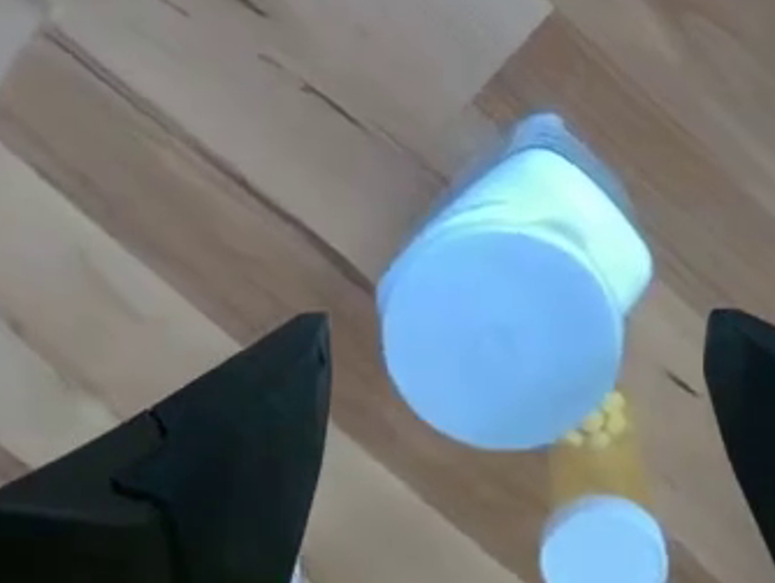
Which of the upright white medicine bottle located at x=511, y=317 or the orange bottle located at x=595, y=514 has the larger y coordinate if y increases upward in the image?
The upright white medicine bottle
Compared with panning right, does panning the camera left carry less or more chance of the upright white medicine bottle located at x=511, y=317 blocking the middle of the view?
Less
